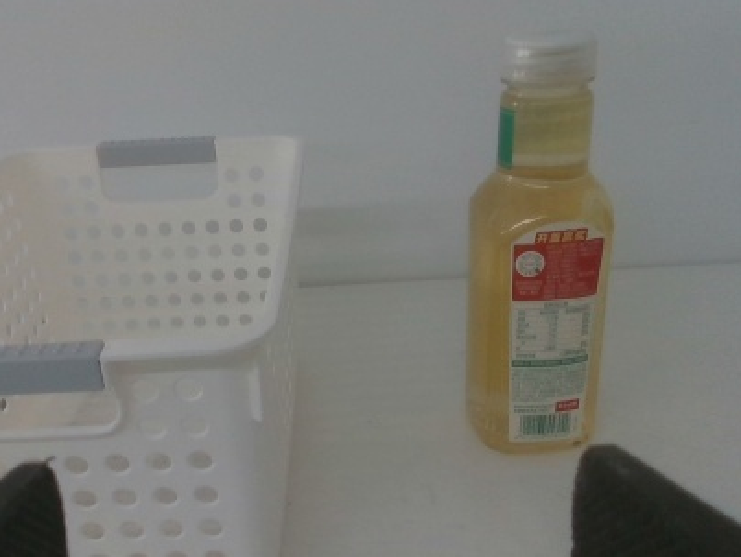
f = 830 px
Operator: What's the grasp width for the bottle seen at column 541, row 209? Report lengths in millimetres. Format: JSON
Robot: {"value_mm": 61}
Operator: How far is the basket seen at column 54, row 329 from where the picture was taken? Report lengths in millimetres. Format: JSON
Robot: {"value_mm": 539}
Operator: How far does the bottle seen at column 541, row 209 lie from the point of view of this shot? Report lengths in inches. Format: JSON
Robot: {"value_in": 14.4}
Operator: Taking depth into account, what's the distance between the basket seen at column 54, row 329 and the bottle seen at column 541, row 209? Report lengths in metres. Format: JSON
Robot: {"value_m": 0.319}
